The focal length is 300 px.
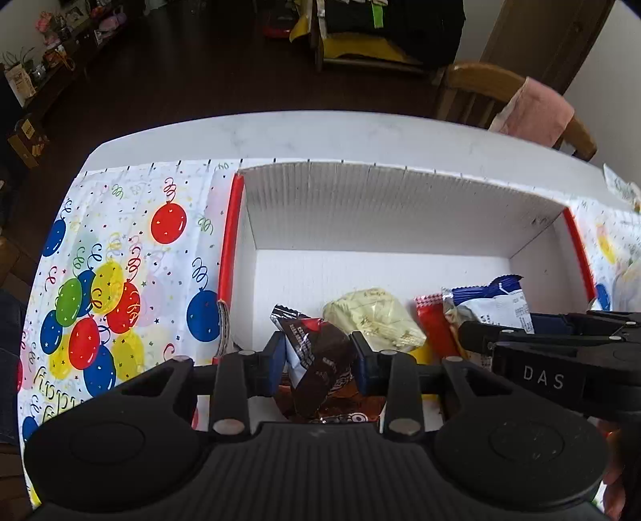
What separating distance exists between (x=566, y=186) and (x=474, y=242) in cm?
30.2

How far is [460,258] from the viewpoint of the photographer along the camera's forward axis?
28.5 cm

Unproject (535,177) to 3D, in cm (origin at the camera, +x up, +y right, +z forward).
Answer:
(13.7, 33.4, 35.4)

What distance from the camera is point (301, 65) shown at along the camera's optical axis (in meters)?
1.600

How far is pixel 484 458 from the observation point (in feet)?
0.145

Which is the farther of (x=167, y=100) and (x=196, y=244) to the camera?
(x=167, y=100)

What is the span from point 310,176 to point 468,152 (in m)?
0.288

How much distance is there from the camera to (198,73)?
1561 mm

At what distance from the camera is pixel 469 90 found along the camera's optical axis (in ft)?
1.674

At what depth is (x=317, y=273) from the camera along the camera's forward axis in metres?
0.270

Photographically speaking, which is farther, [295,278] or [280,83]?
[280,83]

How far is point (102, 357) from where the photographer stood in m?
0.221

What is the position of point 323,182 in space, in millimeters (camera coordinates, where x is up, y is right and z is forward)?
(57, 4, 198)

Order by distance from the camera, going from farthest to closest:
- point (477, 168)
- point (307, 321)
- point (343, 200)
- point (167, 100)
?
point (167, 100) → point (477, 168) → point (343, 200) → point (307, 321)

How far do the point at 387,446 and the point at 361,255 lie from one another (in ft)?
0.767

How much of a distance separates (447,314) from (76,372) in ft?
1.133

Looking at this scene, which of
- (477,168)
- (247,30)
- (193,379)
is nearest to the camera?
(193,379)

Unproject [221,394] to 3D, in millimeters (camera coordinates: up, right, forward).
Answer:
(-35, -26, 74)

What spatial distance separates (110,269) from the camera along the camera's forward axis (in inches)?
10.13

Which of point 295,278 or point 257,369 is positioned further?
point 295,278

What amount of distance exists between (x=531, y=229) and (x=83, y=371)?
1.492 feet

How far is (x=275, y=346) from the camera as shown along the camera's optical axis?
0.424 ft

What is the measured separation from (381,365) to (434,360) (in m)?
0.146
